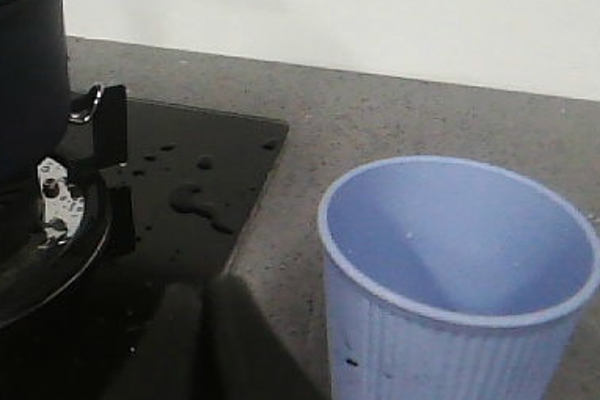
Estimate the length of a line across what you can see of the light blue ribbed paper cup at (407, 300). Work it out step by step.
Actual size: about 7.4 cm
Endpoints: (326, 260), (553, 373)
Apparent size = sqrt((553 - 326)^2 + (373 - 260)^2) = 254 px
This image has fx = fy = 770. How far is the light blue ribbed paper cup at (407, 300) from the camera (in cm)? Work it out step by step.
Distance = focal length * actual size / apparent size = 770 * 7.4 / 254 = 22.4 cm
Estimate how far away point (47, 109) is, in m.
0.350
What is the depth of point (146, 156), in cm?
47.0
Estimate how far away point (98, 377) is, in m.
0.317
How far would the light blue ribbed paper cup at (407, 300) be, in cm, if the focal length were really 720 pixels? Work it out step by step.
Distance = focal length * actual size / apparent size = 720 * 7.4 / 254 = 21.0 cm
